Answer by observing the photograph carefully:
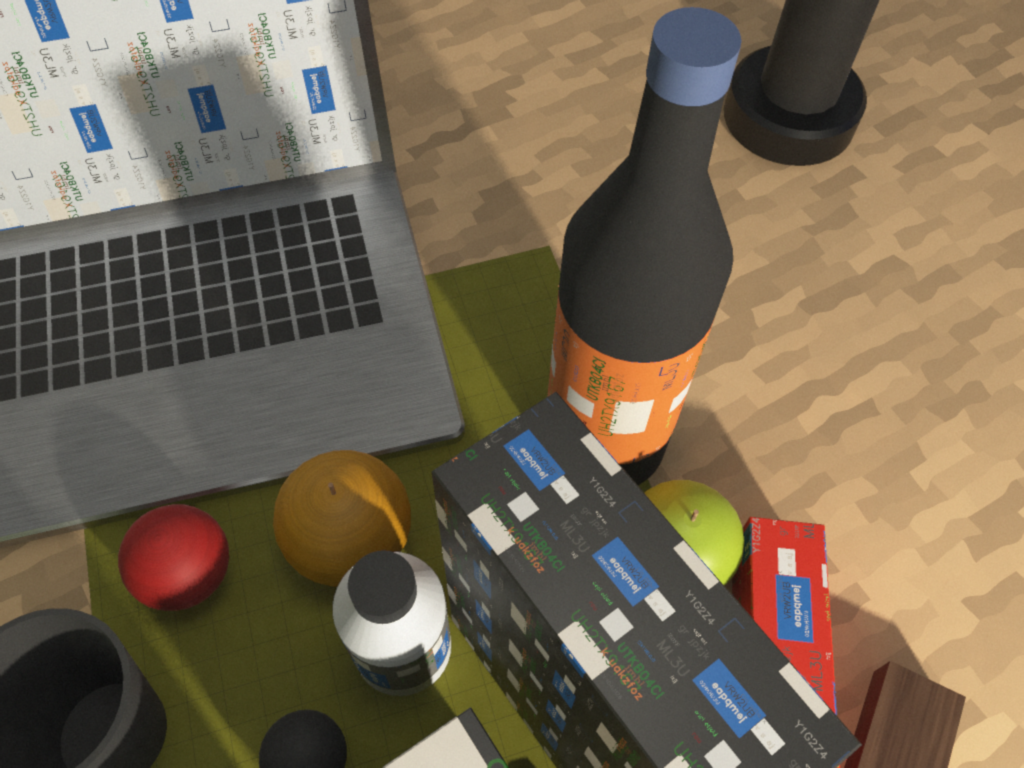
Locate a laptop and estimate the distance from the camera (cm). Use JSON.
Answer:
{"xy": [200, 257], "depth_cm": 62.3}

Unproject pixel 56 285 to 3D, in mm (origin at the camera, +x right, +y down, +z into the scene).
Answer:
(-299, -65, 610)

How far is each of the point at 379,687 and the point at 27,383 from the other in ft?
0.96

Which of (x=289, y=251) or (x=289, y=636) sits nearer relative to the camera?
(x=289, y=636)

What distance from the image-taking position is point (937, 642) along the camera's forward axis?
20.30 inches

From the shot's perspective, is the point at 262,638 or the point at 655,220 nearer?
the point at 655,220

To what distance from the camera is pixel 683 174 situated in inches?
13.84

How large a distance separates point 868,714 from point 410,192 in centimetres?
44.6

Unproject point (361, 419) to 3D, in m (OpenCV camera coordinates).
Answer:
(-0.092, 0.022, 0.565)

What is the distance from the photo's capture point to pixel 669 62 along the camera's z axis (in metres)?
0.31

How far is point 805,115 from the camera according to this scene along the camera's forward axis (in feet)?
2.19

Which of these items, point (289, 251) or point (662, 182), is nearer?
point (662, 182)

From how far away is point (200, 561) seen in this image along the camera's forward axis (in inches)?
19.03

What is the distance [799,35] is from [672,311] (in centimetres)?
32.9

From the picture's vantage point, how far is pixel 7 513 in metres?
0.53

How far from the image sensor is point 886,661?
20.08 inches

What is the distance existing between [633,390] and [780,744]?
0.19m

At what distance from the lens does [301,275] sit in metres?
0.62
